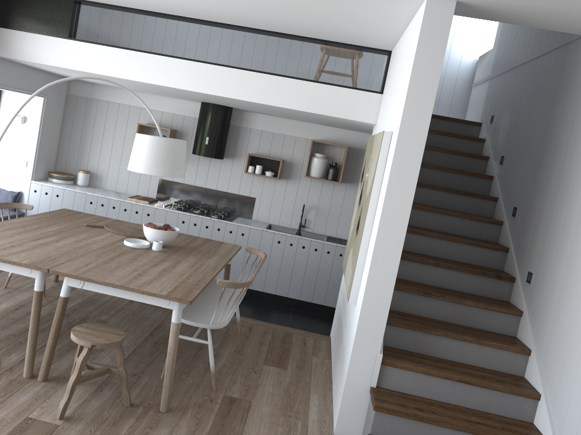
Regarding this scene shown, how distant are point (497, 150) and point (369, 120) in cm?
132

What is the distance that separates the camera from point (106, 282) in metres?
3.36

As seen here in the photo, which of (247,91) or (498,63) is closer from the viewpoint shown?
(247,91)

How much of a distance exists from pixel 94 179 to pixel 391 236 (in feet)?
16.8

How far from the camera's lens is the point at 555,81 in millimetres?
4293

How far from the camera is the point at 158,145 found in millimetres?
3989

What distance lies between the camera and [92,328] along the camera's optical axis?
3367mm

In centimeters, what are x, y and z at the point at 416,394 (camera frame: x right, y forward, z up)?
(81, 361, -114)

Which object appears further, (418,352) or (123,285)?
(418,352)

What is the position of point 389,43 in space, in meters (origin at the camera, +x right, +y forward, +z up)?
(0.87, 4.78, 1.53)

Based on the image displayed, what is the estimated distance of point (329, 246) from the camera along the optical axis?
6.65 metres

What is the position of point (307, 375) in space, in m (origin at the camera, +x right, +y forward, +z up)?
(0.14, 4.50, -1.28)

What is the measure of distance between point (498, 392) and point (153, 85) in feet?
13.5

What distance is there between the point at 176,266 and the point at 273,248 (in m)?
2.72

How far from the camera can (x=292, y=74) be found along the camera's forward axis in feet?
17.1

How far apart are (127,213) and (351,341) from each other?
403 centimetres

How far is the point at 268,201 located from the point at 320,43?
2574 millimetres

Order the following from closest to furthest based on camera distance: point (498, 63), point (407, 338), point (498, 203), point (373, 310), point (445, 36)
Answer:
1. point (445, 36)
2. point (373, 310)
3. point (407, 338)
4. point (498, 203)
5. point (498, 63)

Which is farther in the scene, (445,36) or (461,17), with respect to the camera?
(461,17)

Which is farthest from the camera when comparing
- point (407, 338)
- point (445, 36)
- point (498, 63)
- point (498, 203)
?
point (498, 63)

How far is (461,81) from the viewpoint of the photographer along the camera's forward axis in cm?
688

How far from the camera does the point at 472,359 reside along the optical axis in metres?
3.84

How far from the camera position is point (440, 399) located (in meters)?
3.61
